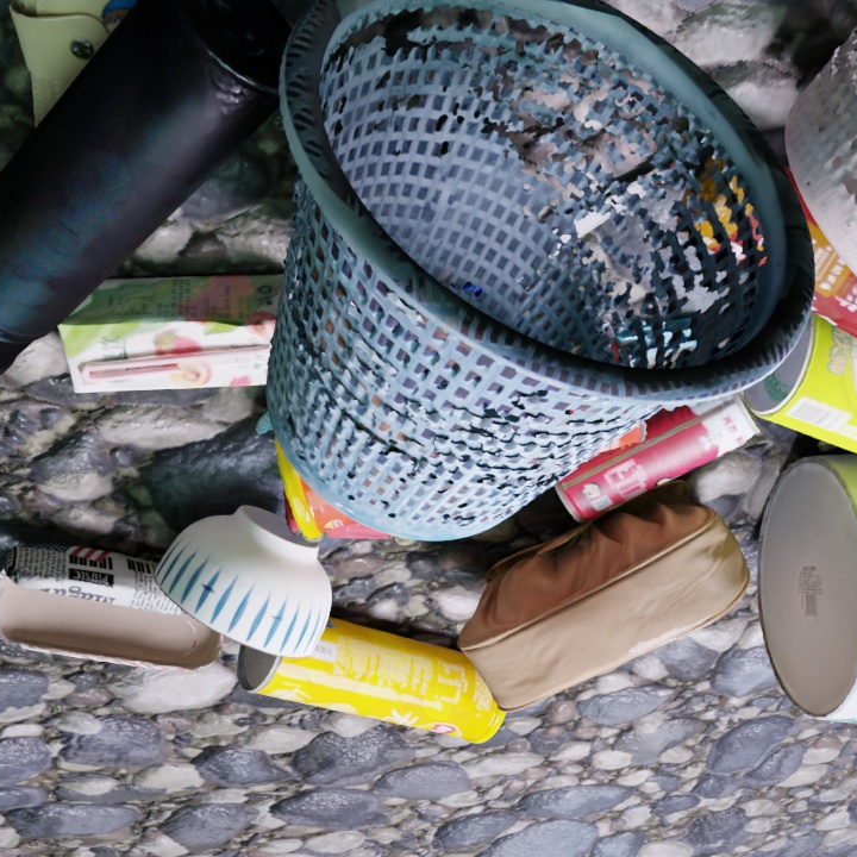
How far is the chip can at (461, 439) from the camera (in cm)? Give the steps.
Edges: (269, 358), (659, 407)
Actual size parallel to the image plane ≈ 24.0 cm
Size in pixels = sqrt((659 - 269)^2 + (407 - 358)^2) = 393 px
Focal length ≈ 1090 px
Distance from the camera = focal length * actual size / size in pixels = 1090 * 24.0 / 393 = 66.6 cm
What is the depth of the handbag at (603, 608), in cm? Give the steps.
Edges: (468, 657), (732, 533)
Actual size parallel to the image plane ≈ 20.7 cm
Size in pixels = sqrt((732 - 468)^2 + (657 - 533)^2) = 292 px
Distance from the camera = focal length * actual size / size in pixels = 1090 * 20.7 / 292 = 77.3 cm
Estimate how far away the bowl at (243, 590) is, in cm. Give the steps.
Edges: (174, 539), (323, 632)
Actual size parallel to the image plane ≈ 11.6 cm
Size in pixels = sqrt((323 - 174)^2 + (632 - 539)^2) = 176 px
Distance from the camera = focal length * actual size / size in pixels = 1090 * 11.6 / 176 = 71.8 cm
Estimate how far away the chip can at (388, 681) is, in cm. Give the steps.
Edges: (239, 654), (505, 714)
Actual size parallel to the image plane ≈ 21.4 cm
Size in pixels = sqrt((505 - 239)^2 + (714 - 654)^2) = 273 px
Distance from the camera = focal length * actual size / size in pixels = 1090 * 21.4 / 273 = 85.4 cm
